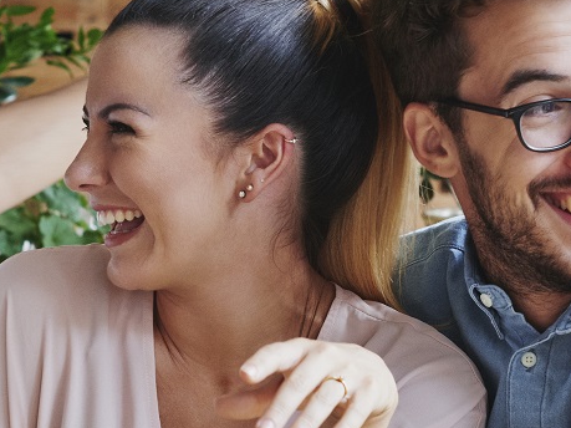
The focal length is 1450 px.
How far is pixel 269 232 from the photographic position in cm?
156

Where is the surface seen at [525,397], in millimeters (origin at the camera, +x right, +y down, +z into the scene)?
(241, 184, 1443)

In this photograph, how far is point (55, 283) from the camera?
60.9 inches

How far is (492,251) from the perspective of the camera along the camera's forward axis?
1500mm

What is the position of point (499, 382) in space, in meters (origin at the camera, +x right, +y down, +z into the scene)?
(0.22, 0.17, 1.48)

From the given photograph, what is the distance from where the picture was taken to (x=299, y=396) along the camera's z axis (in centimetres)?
111

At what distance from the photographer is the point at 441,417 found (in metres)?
1.42

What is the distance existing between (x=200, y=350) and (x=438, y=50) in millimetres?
402

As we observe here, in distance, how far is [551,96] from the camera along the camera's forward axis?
55.3 inches

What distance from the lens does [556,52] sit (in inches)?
55.2

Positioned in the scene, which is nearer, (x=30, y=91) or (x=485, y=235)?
(x=485, y=235)

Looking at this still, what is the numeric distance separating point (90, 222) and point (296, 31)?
0.75m

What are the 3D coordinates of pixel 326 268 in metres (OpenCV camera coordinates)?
(0.05, 0.06, 1.60)

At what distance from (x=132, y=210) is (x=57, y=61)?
0.98 m

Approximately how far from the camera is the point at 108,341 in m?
1.51

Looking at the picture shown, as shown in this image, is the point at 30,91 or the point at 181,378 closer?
the point at 181,378

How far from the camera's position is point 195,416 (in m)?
1.50

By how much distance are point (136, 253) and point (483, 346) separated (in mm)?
375

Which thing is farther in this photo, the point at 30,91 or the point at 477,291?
the point at 30,91

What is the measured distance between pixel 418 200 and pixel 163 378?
1.25 feet

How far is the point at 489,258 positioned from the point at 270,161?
253 millimetres
